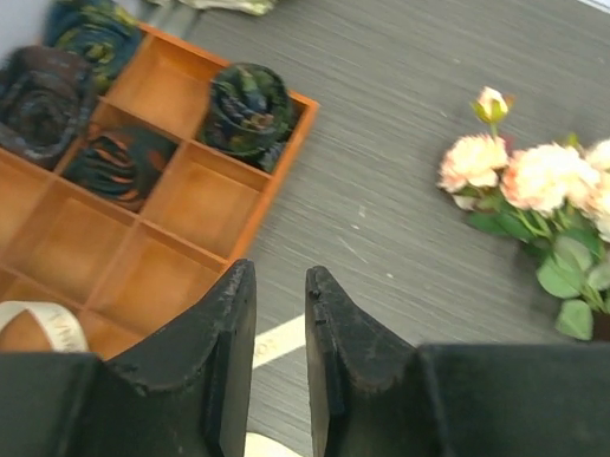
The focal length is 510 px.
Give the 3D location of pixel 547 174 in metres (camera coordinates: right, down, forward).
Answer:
(0.203, -0.046, 0.433)

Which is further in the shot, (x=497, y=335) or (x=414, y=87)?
(x=414, y=87)

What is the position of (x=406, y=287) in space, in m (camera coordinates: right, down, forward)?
(0.093, 0.054, 0.479)

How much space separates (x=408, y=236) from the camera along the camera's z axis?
0.494 metres

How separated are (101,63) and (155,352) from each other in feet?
1.485

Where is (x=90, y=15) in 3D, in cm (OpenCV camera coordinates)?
(-20.2, -20.0, 46.5)

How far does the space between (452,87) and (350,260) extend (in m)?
0.226

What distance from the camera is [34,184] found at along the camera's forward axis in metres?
0.459

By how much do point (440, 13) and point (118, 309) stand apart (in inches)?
18.44

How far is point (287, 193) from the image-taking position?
493 mm

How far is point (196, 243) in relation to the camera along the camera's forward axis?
18.31 inches

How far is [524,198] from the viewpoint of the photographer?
437 mm

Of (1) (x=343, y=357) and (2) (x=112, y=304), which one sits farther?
(2) (x=112, y=304)

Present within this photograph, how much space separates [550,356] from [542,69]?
0.620 meters

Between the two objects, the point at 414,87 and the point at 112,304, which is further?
the point at 414,87

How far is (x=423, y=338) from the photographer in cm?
46.6

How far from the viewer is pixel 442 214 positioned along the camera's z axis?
504 millimetres

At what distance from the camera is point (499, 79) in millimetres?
560

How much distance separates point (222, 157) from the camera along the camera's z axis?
0.447 m

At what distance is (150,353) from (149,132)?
1.283 ft

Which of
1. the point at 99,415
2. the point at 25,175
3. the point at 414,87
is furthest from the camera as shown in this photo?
the point at 414,87

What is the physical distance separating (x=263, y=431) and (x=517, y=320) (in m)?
0.251

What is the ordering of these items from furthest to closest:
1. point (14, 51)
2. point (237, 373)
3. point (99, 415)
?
point (14, 51)
point (237, 373)
point (99, 415)
